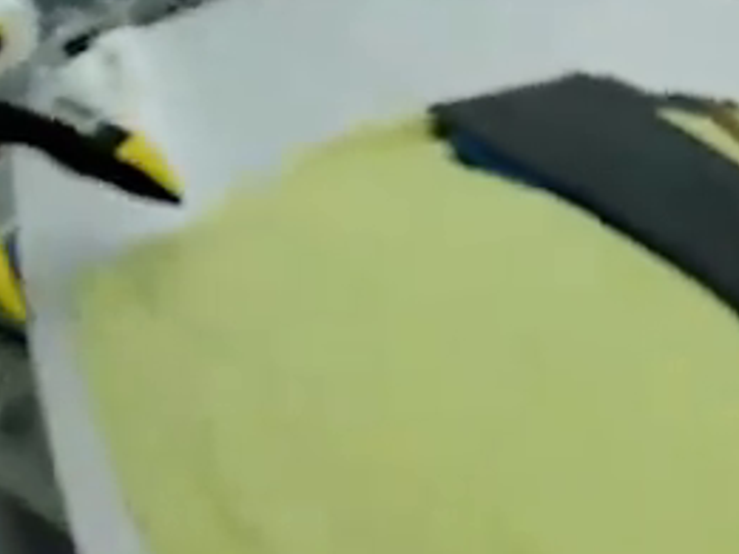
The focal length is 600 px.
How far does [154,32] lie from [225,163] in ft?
3.705

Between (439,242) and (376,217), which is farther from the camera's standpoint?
(376,217)

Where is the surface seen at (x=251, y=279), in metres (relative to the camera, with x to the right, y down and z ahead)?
(-0.055, 0.000, 0.280)

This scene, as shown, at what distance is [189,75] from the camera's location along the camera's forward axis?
2.372 feet

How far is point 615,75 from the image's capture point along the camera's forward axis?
458 millimetres

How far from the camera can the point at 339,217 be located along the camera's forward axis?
1.016ft

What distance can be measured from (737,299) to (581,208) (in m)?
0.094

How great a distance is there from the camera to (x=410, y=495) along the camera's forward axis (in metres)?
0.167

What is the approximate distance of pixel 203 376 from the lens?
0.760 ft

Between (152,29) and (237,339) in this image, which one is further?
(152,29)

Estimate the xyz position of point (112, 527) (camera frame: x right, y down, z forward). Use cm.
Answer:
(-9.2, 7.9, 18.1)

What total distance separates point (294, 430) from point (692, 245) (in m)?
0.185

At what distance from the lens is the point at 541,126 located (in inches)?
13.87

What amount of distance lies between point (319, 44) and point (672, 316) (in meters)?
0.595

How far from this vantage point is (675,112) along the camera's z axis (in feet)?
1.204

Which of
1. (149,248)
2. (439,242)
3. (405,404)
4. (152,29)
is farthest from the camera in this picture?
(152,29)

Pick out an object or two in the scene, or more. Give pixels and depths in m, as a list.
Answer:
- yellow garment [476,478]: 0.167 m

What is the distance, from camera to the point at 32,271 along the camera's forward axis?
37.1cm
